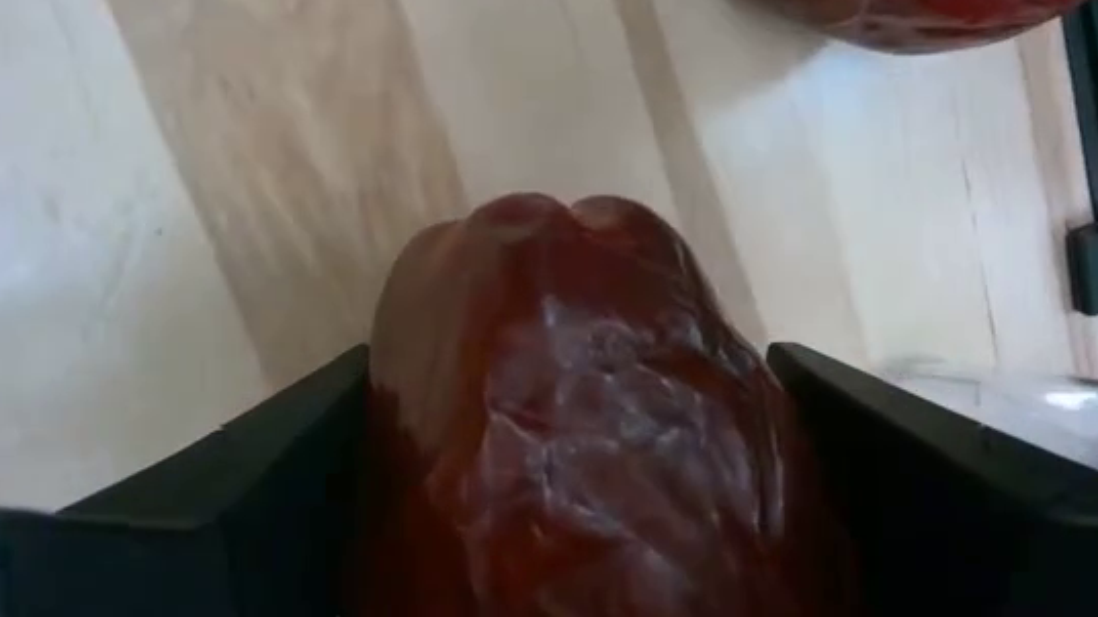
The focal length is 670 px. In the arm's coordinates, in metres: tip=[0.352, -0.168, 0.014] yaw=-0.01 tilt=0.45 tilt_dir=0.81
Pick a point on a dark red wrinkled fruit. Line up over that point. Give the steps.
Dark red wrinkled fruit: at (572, 437)
Spot straight below the gripper: (588, 375)
Gap right in the image ≈ -0.017 m
Gap up in the image ≈ 0.001 m
Image right, in the arm's axes = (cos(yaw), sin(yaw)) = (cos(-0.01), sin(-0.01)) = (1.000, -0.010)
Image up, in the arm's axes = (-sin(yaw), cos(yaw)) = (0.010, 1.000)
Move = gap right × image right + gap up × image up = -0.017 × (1.000, -0.010) + 0.001 × (0.010, 1.000) = (-0.017, 0.001) m
Target = tip + move = (0.352, -0.168) + (-0.017, 0.001) = (0.335, -0.167) m
Length of the move = √((-0.017)² + 0.001²) = 0.017 m
Lined up to begin with (within 0.02 m)? 0.017 < 0.02, so yes
